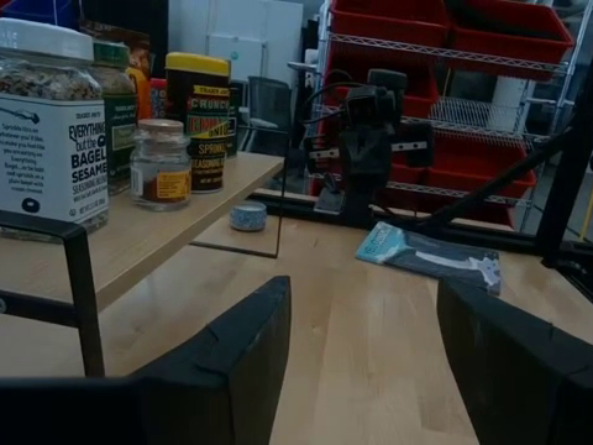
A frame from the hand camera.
how far should the hand go to the side and up or down to be in front of the green-lidded jar at pixel (111, 53)
[A] left: 164 mm, then up: 74 mm [B] right: 164 mm, then down: 74 mm [C] right: 164 mm, then up: 74 mm [D] left: 164 mm, then down: 74 mm
Answer:
[A]
how far should the hand go to the side and up or down to be in front of the white-lidded jar at pixel (37, 88)
[A] right: 148 mm, then down: 53 mm [B] left: 148 mm, then up: 53 mm [C] left: 148 mm, then down: 53 mm [D] right: 148 mm, then up: 53 mm
Answer:
[B]
How far ahead of the fingertips is the green-lidded jar at pixel (111, 53), measured along the gripper's pointing direction?
[A] 205 mm [B] 354 mm
Answer:
[A]
Robot self-check: advance 200 mm in gripper direction; still short of the white-lidded jar at pixel (37, 88)?
[A] No [B] Yes
Answer:
[A]
